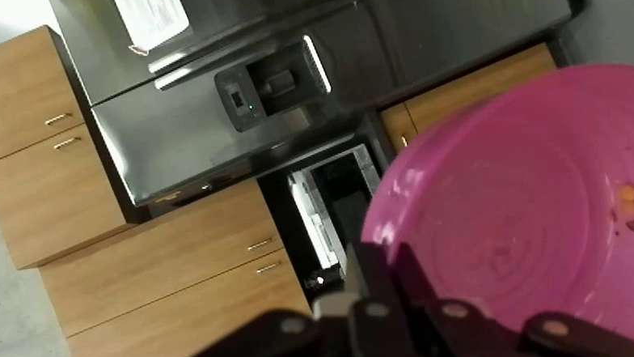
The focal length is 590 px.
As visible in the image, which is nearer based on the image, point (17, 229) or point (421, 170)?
point (421, 170)

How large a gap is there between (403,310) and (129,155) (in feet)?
7.230

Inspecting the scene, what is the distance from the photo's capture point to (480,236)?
0.203m

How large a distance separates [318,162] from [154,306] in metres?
1.017

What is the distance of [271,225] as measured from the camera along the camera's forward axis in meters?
2.495

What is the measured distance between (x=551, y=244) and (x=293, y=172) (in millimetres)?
2683

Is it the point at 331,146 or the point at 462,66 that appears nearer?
the point at 462,66

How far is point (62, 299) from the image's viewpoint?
94.98 inches

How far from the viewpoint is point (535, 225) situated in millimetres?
207

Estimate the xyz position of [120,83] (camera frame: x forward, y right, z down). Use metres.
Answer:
(2.179, -0.731, -0.350)

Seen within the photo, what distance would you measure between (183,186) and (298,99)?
54.3 centimetres

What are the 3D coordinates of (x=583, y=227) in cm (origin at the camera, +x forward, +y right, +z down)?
(20.8, 9.0, 1.7)

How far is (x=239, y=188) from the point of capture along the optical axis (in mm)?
2505

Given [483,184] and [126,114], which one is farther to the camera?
[126,114]

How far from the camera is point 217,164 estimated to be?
2.207 meters

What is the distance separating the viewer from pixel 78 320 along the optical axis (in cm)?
240.6

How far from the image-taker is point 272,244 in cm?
246.5

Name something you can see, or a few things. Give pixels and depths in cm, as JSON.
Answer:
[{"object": "pink bowl", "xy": [502, 194], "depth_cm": 20.1}]
